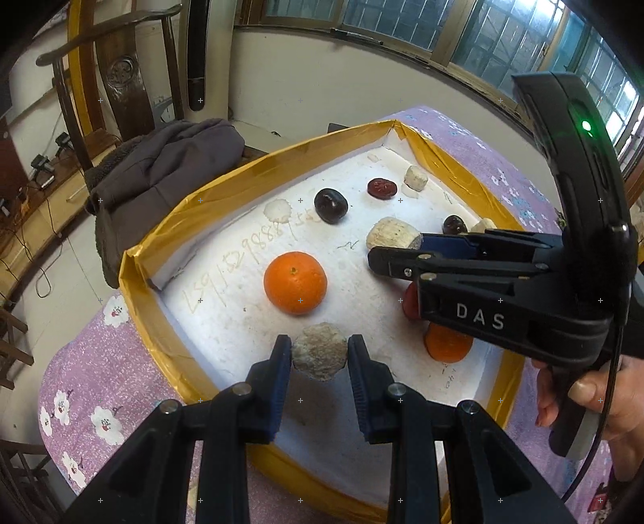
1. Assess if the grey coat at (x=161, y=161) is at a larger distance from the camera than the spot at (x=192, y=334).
Yes
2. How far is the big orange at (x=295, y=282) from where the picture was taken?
124 millimeters
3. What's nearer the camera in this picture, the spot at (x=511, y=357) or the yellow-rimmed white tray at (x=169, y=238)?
The yellow-rimmed white tray at (x=169, y=238)
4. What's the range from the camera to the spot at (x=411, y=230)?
155 millimeters
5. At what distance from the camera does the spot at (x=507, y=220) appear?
223 millimeters
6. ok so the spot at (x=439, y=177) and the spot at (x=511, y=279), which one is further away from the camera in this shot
The spot at (x=439, y=177)
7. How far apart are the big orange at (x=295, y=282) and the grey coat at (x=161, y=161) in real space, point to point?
566 millimeters
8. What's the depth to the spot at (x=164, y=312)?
119 millimeters
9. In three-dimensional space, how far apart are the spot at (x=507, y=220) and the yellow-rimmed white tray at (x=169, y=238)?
326 millimeters
